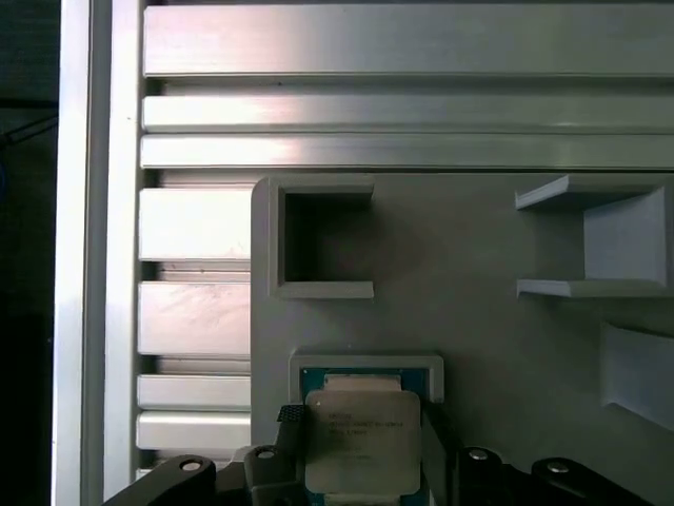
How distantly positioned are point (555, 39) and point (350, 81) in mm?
89

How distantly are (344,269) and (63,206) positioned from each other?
0.410 ft

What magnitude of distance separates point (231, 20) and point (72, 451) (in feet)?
0.649

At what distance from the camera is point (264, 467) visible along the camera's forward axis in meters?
0.104

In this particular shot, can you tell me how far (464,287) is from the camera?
169 mm

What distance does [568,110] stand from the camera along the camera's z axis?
177mm

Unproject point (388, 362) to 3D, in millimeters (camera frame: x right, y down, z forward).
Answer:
(20, 40, 161)

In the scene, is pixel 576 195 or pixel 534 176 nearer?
pixel 576 195

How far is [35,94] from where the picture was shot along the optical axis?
1057mm

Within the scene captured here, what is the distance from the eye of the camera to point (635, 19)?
0.176m

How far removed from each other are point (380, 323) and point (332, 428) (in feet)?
0.145

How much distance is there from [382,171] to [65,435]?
0.177 m

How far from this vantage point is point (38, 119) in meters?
0.963

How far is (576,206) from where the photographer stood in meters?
0.155

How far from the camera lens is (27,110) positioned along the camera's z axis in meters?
0.964

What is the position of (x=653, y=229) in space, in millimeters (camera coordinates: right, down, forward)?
(101, -9, 132)

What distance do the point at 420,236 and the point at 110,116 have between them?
144mm

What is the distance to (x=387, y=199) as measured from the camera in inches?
6.73

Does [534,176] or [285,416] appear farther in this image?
[534,176]

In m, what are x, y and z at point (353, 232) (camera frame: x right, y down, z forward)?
(0.007, -0.010, 0.170)

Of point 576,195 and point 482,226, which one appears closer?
point 576,195
